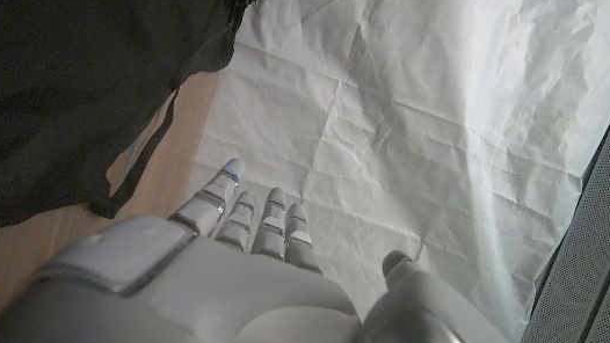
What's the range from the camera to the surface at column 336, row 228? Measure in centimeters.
The camera is 59.3 cm from the surface at column 336, row 228.
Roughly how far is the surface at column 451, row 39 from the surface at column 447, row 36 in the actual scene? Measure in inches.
Straight line: 0.4 in.
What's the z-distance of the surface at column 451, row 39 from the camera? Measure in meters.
It's 0.527 m away.
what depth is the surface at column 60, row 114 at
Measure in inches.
6.8 in, roughly.
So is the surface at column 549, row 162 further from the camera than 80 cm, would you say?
no
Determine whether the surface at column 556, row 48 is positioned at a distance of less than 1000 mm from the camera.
yes
